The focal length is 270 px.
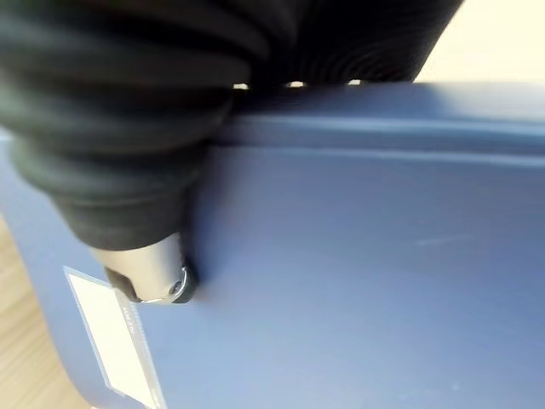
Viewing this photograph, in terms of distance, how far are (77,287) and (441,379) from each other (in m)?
0.178

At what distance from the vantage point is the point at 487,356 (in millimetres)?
81

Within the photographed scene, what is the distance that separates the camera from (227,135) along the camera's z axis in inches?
3.19

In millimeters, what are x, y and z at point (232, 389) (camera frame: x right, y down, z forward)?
(-13, 86, 135)

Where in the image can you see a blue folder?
(358, 256)

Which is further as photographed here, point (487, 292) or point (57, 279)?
point (57, 279)

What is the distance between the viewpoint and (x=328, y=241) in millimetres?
84

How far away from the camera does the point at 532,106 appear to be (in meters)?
0.060

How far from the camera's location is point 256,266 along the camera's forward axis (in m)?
0.098

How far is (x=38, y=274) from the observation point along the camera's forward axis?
15.8cm

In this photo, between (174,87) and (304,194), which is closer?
(174,87)

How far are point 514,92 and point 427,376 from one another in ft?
0.295

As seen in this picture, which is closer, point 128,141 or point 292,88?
point 128,141

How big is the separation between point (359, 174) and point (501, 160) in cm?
3.1

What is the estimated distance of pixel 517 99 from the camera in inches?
2.52

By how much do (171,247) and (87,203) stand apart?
0.095 feet

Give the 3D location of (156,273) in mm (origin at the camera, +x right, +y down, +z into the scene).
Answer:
(-35, 19, 92)

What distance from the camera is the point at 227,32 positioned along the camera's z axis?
0.061 metres
